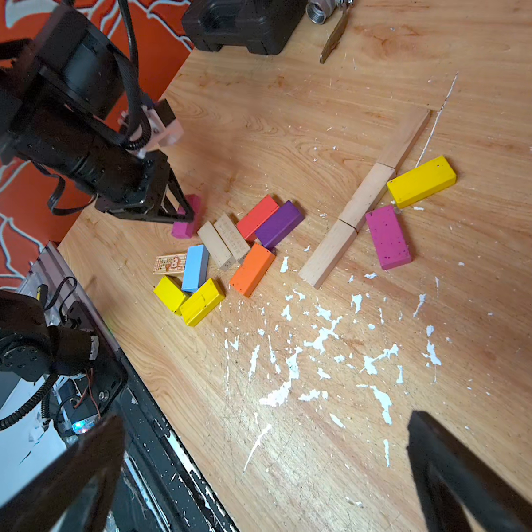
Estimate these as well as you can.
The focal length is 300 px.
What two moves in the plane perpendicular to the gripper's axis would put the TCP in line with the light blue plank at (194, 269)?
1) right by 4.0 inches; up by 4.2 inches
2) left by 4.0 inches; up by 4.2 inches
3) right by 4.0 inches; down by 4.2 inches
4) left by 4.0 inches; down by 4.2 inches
4) left by 4.0 inches; down by 4.2 inches
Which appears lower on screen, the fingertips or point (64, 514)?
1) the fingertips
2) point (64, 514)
2) point (64, 514)
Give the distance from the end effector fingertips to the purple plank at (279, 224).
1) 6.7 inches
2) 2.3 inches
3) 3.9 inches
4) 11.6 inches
4) 11.6 inches
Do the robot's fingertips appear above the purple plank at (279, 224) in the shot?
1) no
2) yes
1) no
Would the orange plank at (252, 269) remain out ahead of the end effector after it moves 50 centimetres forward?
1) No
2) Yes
1) No
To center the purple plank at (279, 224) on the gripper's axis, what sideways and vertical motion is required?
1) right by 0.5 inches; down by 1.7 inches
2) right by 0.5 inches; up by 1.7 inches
1) right by 0.5 inches; down by 1.7 inches
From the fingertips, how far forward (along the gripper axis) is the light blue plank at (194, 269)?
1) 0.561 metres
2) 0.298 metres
2) 0.298 metres
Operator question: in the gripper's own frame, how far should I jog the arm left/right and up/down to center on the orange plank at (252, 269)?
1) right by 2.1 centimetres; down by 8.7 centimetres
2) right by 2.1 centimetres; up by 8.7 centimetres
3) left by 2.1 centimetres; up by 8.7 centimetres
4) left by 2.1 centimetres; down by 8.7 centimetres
4) left by 2.1 centimetres; down by 8.7 centimetres
